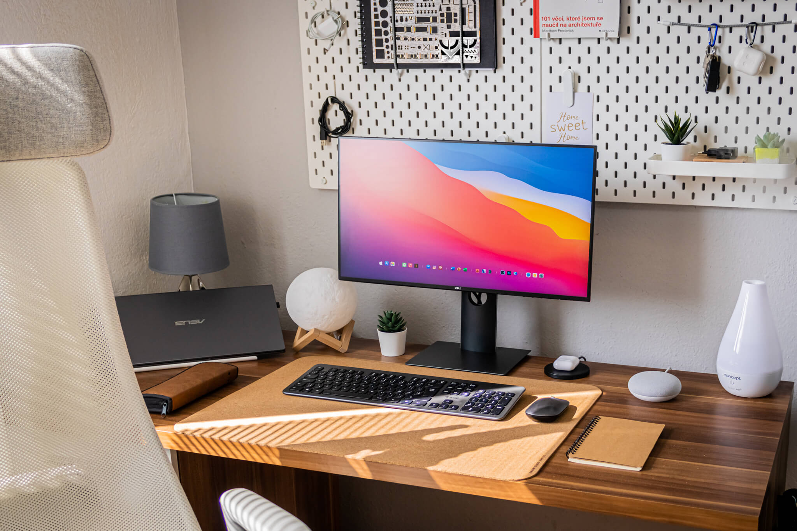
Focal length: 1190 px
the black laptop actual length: 0.33 m
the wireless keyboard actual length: 0.42 m
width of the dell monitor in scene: 0.51 m
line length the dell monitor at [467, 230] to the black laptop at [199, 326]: 0.60 m
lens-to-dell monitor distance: 2.34 m
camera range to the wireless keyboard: 2.20 m
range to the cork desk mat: 2.08 m
